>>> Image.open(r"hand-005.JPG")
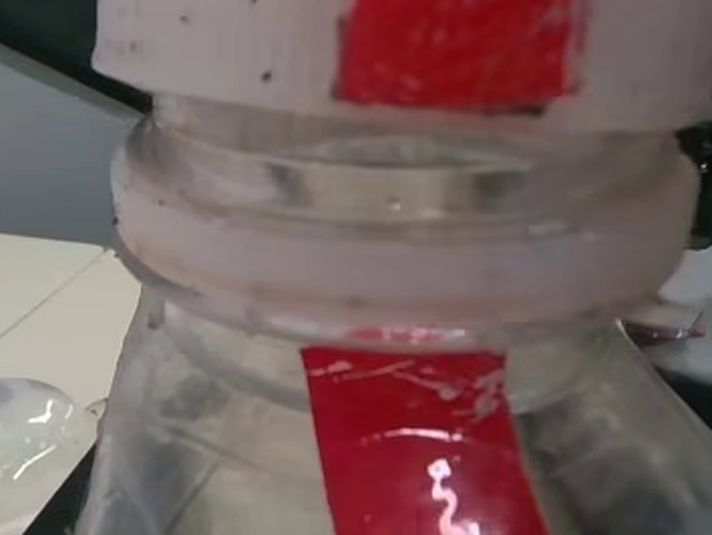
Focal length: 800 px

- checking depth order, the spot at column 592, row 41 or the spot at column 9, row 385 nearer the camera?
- The spot at column 592, row 41.
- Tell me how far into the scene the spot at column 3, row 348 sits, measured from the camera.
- 17.2in.
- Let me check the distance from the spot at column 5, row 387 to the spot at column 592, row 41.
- 11.4in.
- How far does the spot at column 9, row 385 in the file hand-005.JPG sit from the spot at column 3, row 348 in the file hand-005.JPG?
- 5.8in.
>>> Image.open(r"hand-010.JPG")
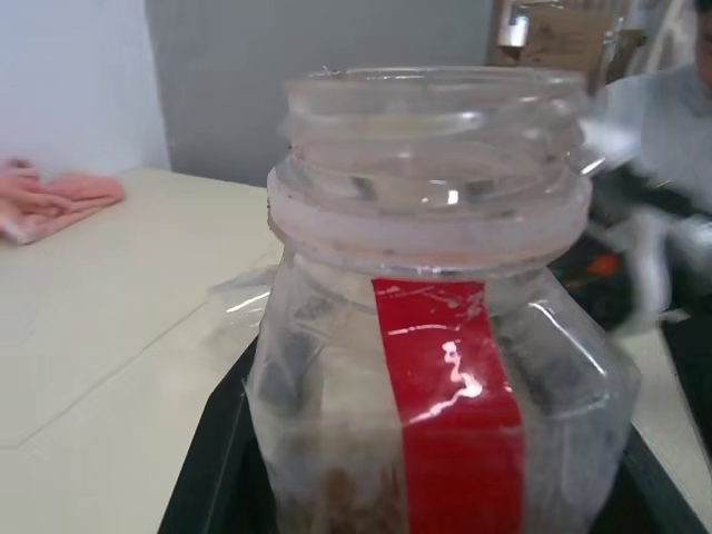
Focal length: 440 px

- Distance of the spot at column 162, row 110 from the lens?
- 30.5in.
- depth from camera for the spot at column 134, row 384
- 11.8in.
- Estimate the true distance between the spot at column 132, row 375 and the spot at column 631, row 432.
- 12.5in.
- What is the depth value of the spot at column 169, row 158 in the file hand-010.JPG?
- 31.9in.
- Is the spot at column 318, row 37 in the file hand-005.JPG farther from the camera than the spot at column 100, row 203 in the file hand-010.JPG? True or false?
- False.
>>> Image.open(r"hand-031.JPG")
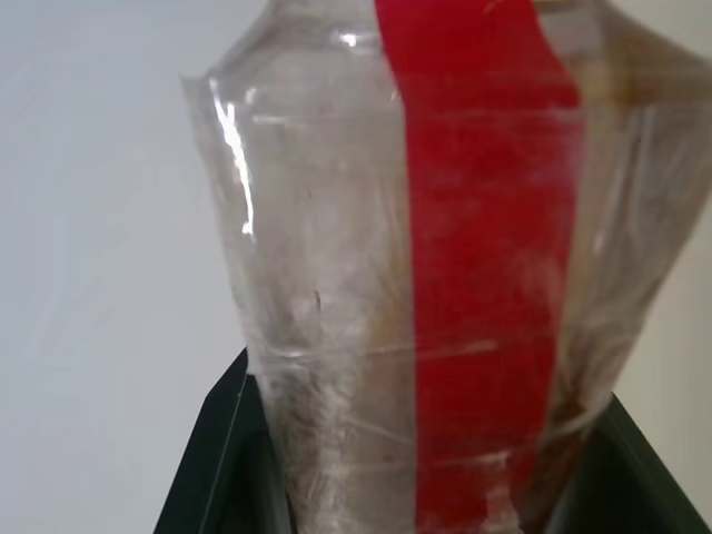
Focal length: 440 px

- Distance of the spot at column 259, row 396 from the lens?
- 2.8in.
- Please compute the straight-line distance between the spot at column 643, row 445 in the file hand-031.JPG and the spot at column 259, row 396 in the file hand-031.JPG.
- 2.4in.
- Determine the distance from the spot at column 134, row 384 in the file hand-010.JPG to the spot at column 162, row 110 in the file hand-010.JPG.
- 24.7in.
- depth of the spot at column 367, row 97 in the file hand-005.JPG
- 2.9in.
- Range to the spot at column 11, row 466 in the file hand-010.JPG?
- 9.5in.
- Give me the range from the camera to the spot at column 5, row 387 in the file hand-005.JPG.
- 11.9in.
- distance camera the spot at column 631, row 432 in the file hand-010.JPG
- 2.6in.
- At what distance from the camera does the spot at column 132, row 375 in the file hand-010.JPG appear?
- 12.1in.
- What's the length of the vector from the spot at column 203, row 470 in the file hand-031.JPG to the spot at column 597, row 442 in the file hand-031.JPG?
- 2.4in.
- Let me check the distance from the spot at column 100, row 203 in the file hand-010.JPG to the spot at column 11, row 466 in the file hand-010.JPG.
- 16.5in.
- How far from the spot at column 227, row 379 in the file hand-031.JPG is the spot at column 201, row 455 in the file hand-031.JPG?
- 0.5in.
